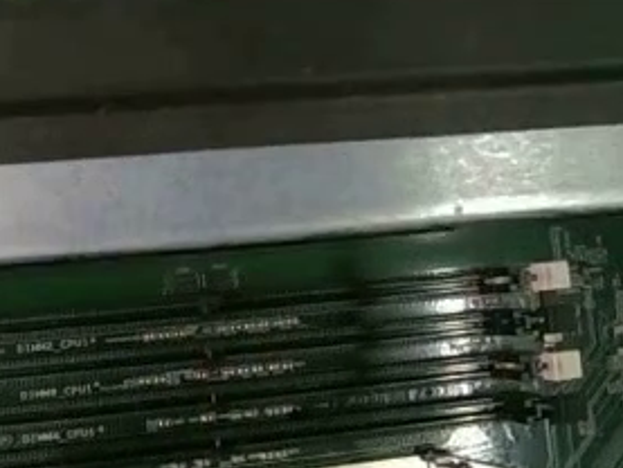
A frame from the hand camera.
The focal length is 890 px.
From the viewpoint of this photo, the point at (516, 329) is 0.221 m away.
The real-world distance between the point at (142, 424) and the point at (136, 437) is approximately 0.003 m.
The image puts the point at (142, 424) at a depth of 0.206 m.
From the viewpoint of this photo, the point at (293, 325) is 0.215 m away.
